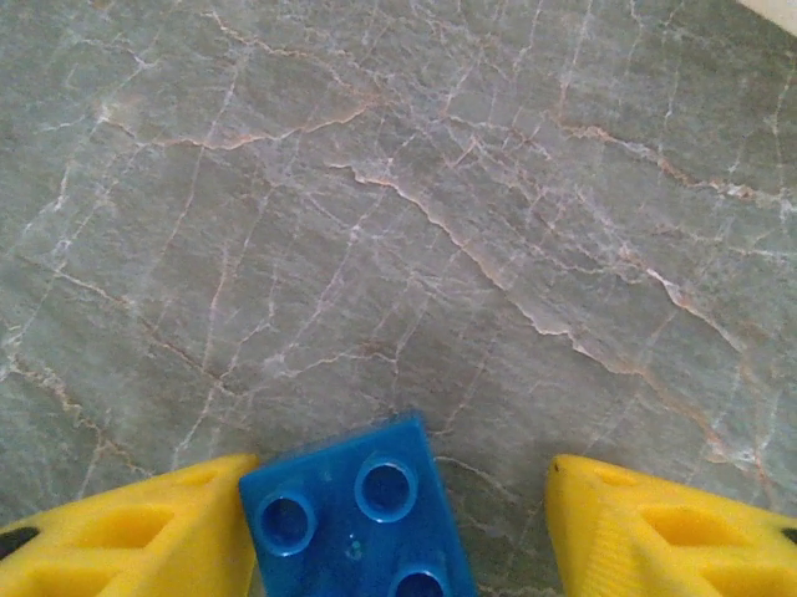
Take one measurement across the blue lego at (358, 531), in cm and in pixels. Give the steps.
Actual size: about 3.2 cm
Opposite edges: (259, 562), (448, 505)
Size in pixels = sqrt((448 - 259)^2 + (562 - 505)^2) = 197 px
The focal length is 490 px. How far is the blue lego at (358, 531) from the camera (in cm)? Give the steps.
Depth = focal length * actual size / size in pixels = 490 * 3.2 / 197 = 8.0 cm
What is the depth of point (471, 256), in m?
0.101
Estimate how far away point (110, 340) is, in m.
0.102
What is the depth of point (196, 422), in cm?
9.9
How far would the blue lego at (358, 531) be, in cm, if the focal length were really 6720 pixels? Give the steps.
Depth = focal length * actual size / size in pixels = 6720 * 3.2 / 197 = 109.2 cm
